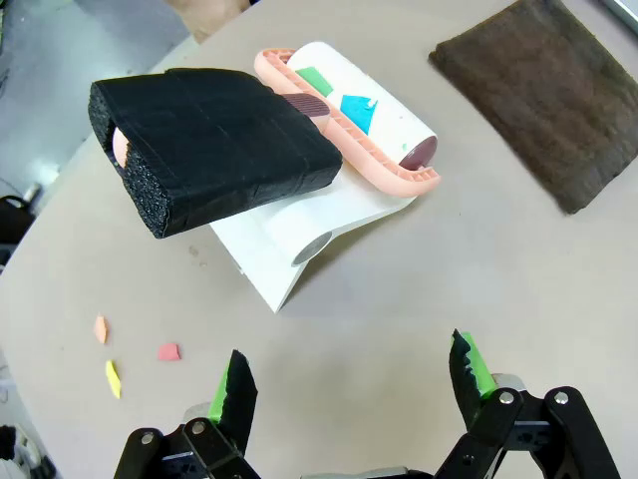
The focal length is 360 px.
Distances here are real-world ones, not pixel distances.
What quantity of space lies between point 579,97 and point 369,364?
271 mm

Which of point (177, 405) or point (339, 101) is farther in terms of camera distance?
point (177, 405)

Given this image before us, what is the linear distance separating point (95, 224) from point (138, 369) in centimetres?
13.8

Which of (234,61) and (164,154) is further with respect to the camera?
(234,61)

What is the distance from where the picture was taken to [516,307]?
223mm

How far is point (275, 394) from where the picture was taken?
0.242m

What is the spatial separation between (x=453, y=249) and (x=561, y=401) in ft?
0.522

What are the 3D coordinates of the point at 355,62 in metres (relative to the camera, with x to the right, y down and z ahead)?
(0.024, -0.159, 0.262)

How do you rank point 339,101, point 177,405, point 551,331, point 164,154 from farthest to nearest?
1. point 177,405
2. point 551,331
3. point 339,101
4. point 164,154

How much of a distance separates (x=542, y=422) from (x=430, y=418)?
155mm

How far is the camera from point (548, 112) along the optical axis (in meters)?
0.224

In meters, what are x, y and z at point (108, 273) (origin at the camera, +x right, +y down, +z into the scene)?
(-0.190, 0.013, 0.275)

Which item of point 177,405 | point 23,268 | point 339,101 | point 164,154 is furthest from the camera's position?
point 23,268

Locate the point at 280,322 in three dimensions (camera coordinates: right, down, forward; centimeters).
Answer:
(-3.2, 4.5, 24.7)

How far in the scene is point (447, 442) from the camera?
0.220 meters

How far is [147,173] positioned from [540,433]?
0.142 metres

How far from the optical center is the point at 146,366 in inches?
10.23

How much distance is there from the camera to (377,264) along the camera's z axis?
241mm

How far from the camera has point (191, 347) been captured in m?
0.255

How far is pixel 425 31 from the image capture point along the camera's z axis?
257 millimetres

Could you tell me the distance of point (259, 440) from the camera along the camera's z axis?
0.239 m

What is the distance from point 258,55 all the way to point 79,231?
23.5 centimetres
